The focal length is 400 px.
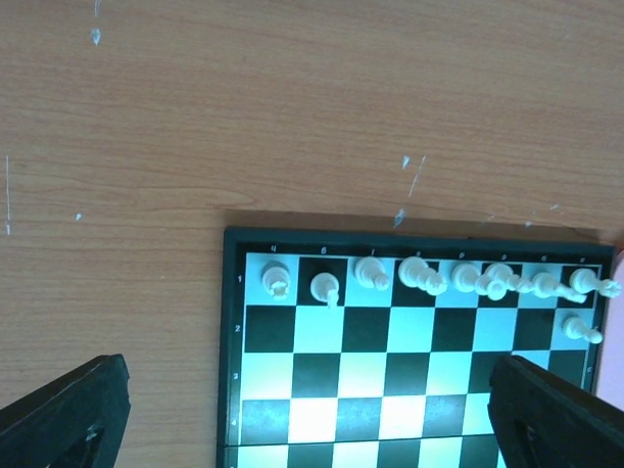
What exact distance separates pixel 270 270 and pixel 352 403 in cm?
10.8

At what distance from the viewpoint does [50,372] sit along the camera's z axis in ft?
0.81

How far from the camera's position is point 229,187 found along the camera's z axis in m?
0.25

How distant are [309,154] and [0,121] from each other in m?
0.18

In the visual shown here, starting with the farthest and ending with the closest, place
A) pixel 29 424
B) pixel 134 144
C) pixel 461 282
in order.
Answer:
pixel 461 282 > pixel 134 144 > pixel 29 424

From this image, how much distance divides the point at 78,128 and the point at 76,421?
0.21 m

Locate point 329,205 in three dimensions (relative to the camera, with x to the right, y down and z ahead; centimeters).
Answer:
(1.2, -1.9, 26.7)

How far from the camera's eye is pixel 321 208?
266 mm

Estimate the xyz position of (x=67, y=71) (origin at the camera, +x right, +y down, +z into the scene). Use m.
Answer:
(-0.143, -0.096, 0.230)

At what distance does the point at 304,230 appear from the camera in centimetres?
26.5

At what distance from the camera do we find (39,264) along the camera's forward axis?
239 millimetres

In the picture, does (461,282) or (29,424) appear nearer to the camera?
(29,424)

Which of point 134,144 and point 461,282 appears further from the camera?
point 461,282

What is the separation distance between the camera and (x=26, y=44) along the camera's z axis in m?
0.23

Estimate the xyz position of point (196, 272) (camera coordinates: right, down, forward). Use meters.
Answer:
(-0.074, 0.025, 0.257)

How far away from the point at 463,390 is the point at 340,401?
0.09 m

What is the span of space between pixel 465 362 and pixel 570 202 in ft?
0.47

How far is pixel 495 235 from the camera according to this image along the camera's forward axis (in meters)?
0.29

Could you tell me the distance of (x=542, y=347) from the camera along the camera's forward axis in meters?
0.29

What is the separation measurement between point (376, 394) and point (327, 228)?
0.386 ft

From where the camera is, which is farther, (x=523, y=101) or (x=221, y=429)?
(x=523, y=101)

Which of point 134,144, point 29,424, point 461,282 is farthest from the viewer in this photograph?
point 461,282

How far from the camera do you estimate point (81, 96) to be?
9.18 inches
